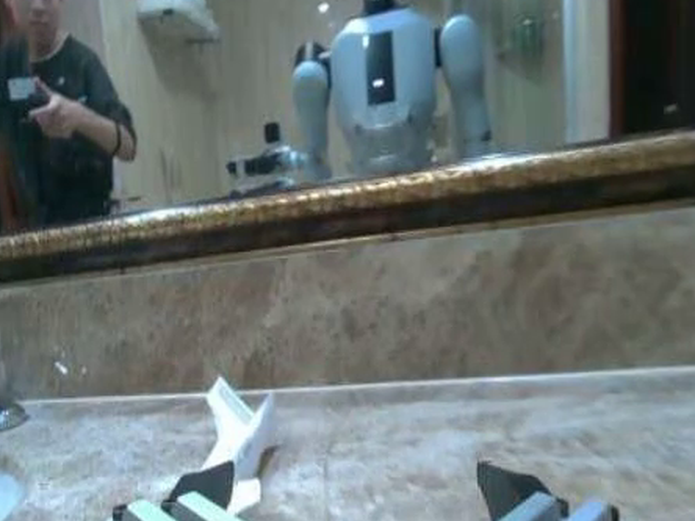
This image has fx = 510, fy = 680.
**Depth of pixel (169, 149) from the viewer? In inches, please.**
99.6 in

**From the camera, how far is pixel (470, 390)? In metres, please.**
0.535 m

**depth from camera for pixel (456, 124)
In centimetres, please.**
139.8 cm

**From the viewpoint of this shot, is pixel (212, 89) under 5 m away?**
yes

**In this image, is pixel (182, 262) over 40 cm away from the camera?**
yes

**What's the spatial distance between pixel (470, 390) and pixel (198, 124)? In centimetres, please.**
256.8 cm

